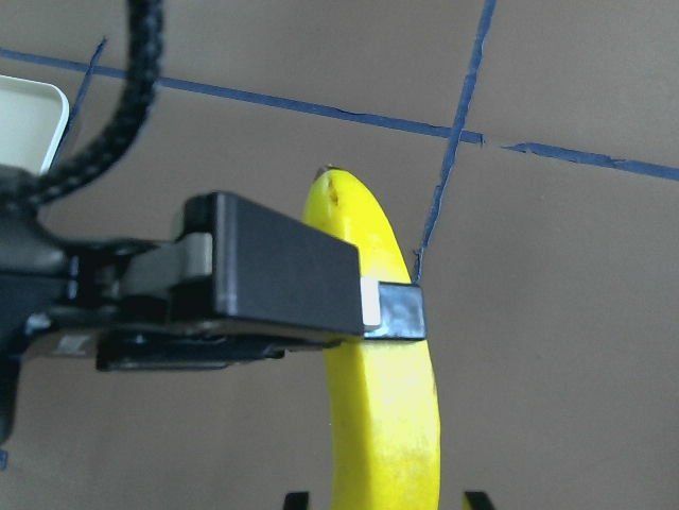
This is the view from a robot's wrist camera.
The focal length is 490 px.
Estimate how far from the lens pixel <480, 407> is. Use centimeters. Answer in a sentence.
Seen from the camera, pixel <480, 407> lies at a depth of 37.9 cm.
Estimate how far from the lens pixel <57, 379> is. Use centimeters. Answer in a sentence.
Seen from the camera, pixel <57, 379> lies at a depth of 46.5 cm.
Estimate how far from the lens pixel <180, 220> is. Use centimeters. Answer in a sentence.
Seen from the camera, pixel <180, 220> lies at a depth of 9.0 cm.
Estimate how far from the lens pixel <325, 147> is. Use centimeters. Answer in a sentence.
Seen from the camera, pixel <325, 147> lies at a depth of 45.1 cm.
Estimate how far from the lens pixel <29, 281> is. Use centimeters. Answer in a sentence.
Seen from the camera, pixel <29, 281> lies at a depth of 8.6 cm.
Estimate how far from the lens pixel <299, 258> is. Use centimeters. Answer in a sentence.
Seen from the camera, pixel <299, 258> lies at a depth of 9.9 cm.
